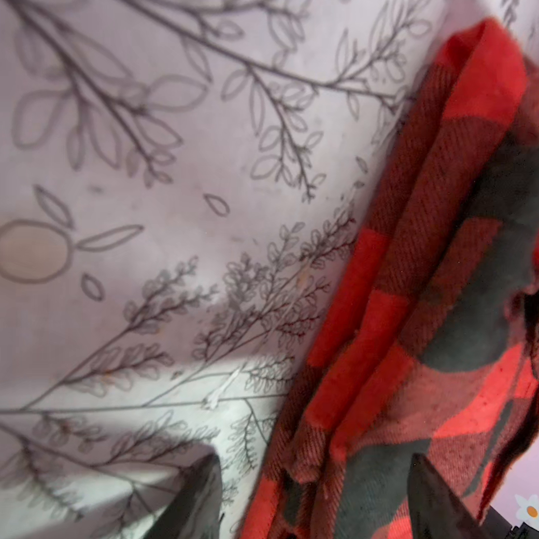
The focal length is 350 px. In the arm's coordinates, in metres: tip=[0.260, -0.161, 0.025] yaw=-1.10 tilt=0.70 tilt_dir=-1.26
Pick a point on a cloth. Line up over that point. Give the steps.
Cloth: at (515, 228)
Where the gripper would land: (314, 471)
Error right in the picture ≈ 0.043 m
Error up in the picture ≈ 0.060 m
Picture right, in the arm's axes = (cos(yaw), sin(yaw)) = (cos(-1.10), sin(-1.10)) = (0.454, -0.891)
Picture up, in the arm's axes = (-sin(yaw), cos(yaw)) = (0.891, 0.454)
Move = error right × picture right + error up × picture up = 0.043 × (0.454, -0.891) + 0.060 × (0.891, 0.454) = (0.073, -0.011) m
New position = tip + move = (0.260, -0.161) + (0.073, -0.011) = (0.333, -0.172) m
Distance to move = √(0.073² + (-0.011)²) = 0.074 m
Lined up before moving (within 0.02 m)? 0.074 ≥ 0.02, so no
